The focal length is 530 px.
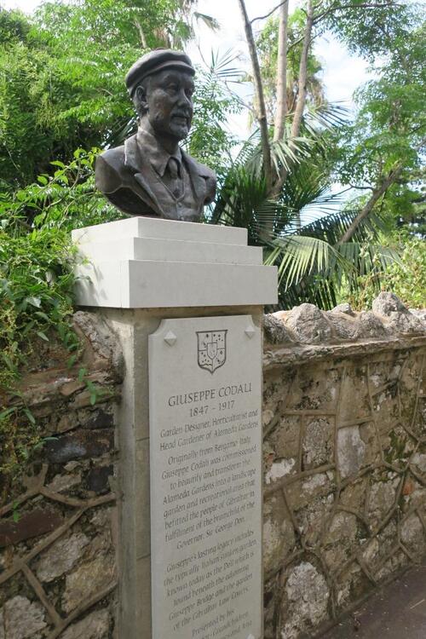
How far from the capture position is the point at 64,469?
1.71 meters

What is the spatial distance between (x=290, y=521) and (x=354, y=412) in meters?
0.68

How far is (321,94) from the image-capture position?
57.5ft

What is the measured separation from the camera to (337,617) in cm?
267

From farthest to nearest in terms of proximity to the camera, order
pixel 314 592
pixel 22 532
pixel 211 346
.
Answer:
pixel 314 592, pixel 211 346, pixel 22 532

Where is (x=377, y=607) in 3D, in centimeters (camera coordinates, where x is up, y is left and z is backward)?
(-152, -87, -278)

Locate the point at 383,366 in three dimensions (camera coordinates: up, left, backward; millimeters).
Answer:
(-268, -968, -2984)

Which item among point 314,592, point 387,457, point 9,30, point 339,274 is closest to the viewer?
point 314,592

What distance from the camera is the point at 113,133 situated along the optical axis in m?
7.42

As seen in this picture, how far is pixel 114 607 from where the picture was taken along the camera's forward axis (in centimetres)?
184

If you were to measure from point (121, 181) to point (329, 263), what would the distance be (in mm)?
3826

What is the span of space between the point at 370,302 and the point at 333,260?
0.96 metres

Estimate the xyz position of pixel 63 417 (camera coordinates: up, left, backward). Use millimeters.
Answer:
(-317, 482, -1696)

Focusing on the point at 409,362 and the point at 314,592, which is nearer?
the point at 314,592

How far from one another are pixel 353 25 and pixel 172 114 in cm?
908

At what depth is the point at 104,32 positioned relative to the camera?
8.06 m

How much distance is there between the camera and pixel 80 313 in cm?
187

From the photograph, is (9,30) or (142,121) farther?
(9,30)

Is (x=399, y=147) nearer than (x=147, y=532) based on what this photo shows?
No

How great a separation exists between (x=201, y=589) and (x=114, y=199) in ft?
4.99

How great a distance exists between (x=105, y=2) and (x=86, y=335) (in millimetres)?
7419

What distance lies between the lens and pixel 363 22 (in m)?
9.42

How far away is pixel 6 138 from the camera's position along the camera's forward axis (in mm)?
7609
